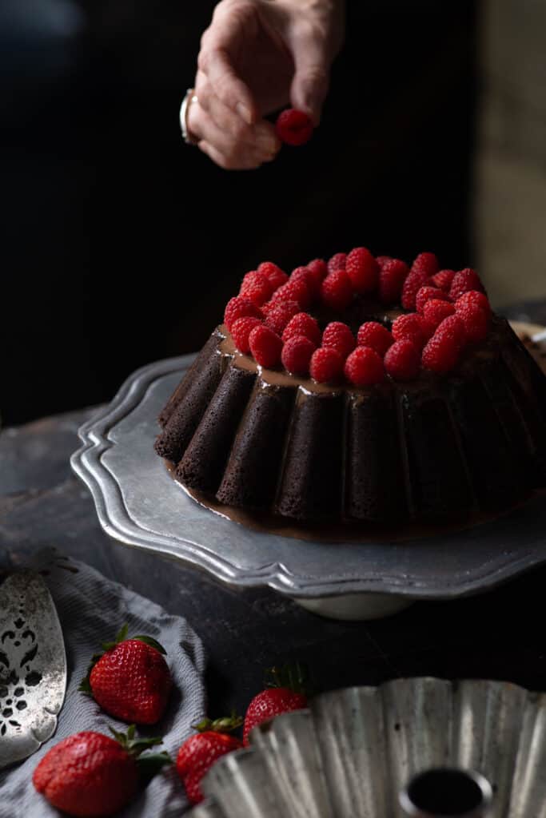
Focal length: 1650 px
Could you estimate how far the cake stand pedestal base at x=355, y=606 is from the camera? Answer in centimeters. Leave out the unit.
87.2

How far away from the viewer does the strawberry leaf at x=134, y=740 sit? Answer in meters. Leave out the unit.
0.791

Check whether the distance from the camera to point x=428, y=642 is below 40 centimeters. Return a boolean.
false

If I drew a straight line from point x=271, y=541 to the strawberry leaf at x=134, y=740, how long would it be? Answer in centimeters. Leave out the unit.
12.1

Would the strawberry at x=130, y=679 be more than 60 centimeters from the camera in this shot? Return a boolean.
true

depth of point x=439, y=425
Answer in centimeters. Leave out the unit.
85.0

